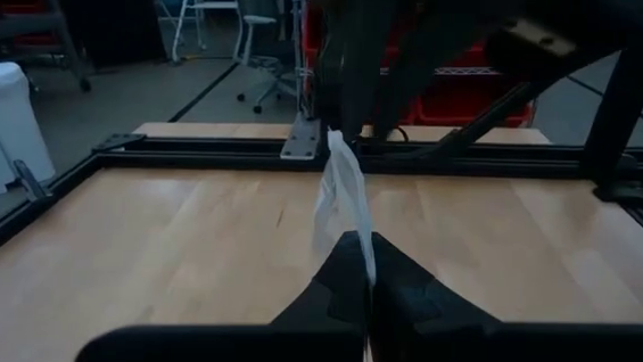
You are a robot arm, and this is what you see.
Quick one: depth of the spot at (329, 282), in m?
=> About 0.072 m.
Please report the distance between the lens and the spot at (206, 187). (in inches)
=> About 20.0 in.
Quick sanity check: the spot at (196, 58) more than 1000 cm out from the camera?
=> No.
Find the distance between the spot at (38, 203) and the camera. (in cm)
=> About 45.0 cm.
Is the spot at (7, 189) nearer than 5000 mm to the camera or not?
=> Yes.
